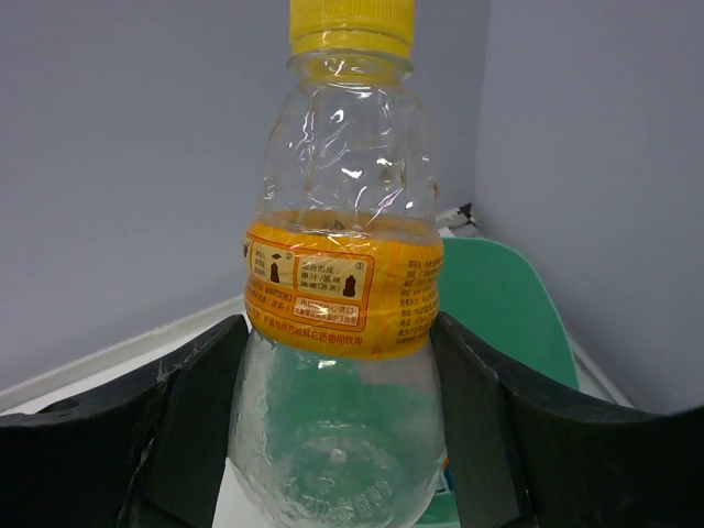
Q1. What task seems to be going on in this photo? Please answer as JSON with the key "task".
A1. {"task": "gripping a plastic bottle"}

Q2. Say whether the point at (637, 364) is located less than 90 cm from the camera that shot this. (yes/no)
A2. yes

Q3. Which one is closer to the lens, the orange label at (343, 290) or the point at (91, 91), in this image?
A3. the orange label at (343, 290)

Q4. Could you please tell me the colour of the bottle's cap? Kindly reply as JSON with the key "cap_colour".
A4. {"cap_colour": "yellow"}

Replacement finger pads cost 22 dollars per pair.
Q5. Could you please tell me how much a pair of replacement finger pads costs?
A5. A pair of replacement finger pads costs 22 dollars.

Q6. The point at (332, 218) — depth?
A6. 11.3 cm

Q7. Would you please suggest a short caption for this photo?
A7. Clear bottle between black gripper fingers

